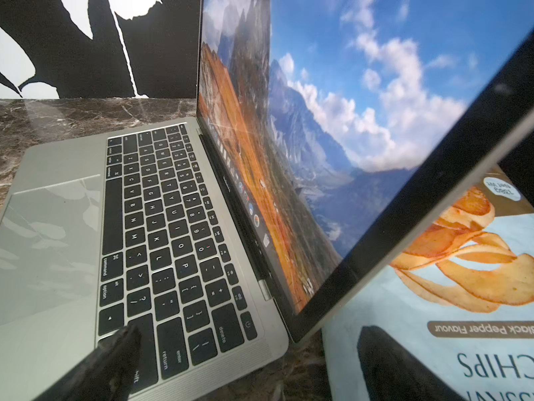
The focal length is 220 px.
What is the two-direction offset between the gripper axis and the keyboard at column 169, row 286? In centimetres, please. left 6.1 and down 4.1
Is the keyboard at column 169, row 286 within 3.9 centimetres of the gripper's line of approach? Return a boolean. false
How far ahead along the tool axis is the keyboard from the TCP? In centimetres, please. 6.6
